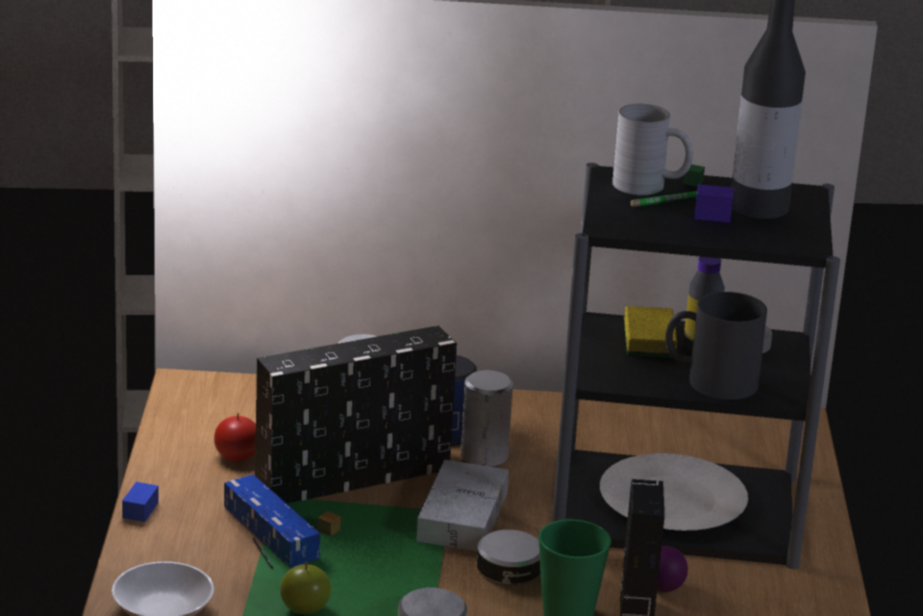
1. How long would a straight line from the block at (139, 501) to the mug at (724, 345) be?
Straight line: 79 cm.
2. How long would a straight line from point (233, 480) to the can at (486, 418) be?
Straight line: 36 cm.
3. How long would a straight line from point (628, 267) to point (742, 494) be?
Straight line: 43 cm.
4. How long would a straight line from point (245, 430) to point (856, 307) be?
Straight line: 294 cm.
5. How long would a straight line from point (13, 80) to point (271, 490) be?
Straight line: 322 cm.
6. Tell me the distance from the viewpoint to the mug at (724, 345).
That's 304 cm.
